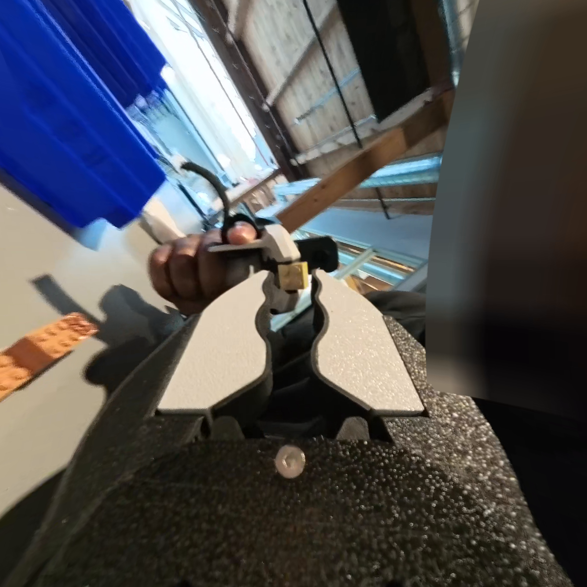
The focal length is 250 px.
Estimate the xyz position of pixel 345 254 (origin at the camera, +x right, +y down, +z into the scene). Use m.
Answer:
(0.888, -0.664, 4.197)

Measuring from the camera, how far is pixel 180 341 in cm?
8.1

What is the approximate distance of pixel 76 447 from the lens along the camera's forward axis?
0.383 ft

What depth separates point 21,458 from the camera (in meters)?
0.097

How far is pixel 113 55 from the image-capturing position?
441 millimetres

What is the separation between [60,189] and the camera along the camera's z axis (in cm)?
22.5

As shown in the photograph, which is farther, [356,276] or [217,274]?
[356,276]

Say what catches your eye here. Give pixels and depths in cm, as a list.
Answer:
- orange brick assembly (47, 343): 11.7 cm
- small tan square brick (293, 275): 15.0 cm
- white table (47, 254): 18.6 cm
- blue bin (63, 111): 19.8 cm

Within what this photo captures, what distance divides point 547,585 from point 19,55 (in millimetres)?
345

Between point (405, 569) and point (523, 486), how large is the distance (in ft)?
0.758

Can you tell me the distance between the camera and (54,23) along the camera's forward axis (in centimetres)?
29.1

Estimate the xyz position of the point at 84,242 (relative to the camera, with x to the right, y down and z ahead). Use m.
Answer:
(-0.205, -0.050, 0.242)

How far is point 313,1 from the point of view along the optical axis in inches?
116.19

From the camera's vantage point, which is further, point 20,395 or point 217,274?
point 217,274

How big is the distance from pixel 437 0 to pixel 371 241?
224.4 cm

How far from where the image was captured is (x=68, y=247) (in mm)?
214

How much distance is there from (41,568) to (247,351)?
0.053 metres

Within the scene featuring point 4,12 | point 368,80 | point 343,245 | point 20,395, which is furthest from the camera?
point 343,245
